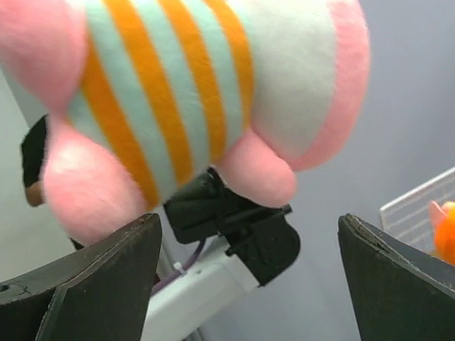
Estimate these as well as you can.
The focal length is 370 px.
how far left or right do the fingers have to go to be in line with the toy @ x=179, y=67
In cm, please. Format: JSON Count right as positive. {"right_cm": -2.7}
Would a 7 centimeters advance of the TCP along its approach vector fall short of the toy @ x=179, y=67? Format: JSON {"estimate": false}
